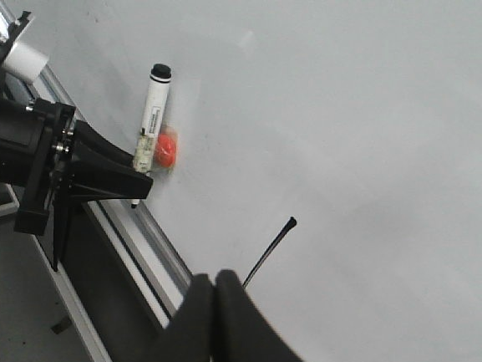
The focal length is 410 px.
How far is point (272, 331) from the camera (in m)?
0.081
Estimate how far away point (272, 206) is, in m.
0.264
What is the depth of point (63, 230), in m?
0.694
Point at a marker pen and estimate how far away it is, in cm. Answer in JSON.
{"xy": [161, 74], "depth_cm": 30.2}
